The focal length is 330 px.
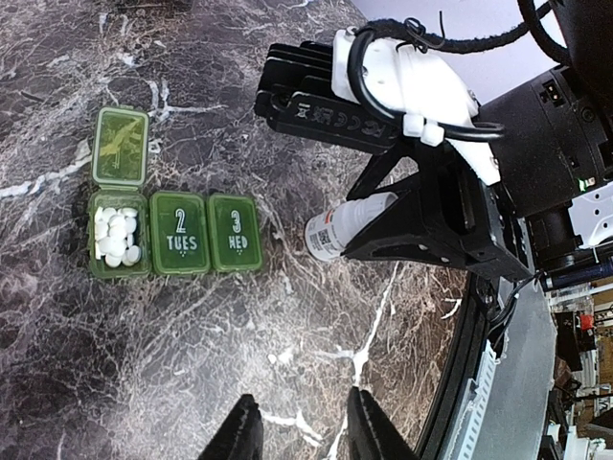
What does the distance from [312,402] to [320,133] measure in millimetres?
166

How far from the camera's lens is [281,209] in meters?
0.221

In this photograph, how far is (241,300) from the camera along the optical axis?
7.29 inches

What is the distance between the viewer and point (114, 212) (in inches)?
5.65

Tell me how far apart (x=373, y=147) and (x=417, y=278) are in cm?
21.4

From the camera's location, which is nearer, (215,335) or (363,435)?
(363,435)

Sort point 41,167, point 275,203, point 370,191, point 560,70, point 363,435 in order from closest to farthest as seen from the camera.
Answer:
1. point 363,435
2. point 560,70
3. point 41,167
4. point 370,191
5. point 275,203

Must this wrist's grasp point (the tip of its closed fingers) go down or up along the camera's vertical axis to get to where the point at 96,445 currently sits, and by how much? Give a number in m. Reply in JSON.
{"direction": "down", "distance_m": 0.048}

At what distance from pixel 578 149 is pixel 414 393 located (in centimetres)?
23.9

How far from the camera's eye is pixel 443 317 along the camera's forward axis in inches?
12.30

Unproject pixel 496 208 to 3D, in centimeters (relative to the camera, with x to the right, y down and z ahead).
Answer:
(8.1, -0.9, 11.7)

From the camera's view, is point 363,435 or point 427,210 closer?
point 363,435

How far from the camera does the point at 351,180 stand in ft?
0.906

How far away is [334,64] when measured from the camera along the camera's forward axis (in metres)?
0.094

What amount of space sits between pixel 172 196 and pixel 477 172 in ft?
0.442

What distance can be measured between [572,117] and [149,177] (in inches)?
8.03

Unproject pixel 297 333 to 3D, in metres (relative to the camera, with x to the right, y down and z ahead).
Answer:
(0.000, 0.065, 0.202)

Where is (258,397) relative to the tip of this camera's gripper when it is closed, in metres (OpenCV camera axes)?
(-0.026, 0.042, 0.080)

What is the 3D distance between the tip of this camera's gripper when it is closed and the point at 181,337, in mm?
91

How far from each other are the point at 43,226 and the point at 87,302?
0.044 m

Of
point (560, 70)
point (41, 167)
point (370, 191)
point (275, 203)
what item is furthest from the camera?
point (275, 203)

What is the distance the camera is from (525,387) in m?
0.434

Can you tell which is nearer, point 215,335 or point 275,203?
point 215,335

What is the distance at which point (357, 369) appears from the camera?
0.732ft

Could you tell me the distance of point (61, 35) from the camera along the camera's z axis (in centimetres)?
14.9

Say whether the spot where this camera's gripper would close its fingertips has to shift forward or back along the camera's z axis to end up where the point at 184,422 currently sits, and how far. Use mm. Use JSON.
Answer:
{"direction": "forward", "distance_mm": 51}

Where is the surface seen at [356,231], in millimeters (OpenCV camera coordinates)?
(35, 0, 193)
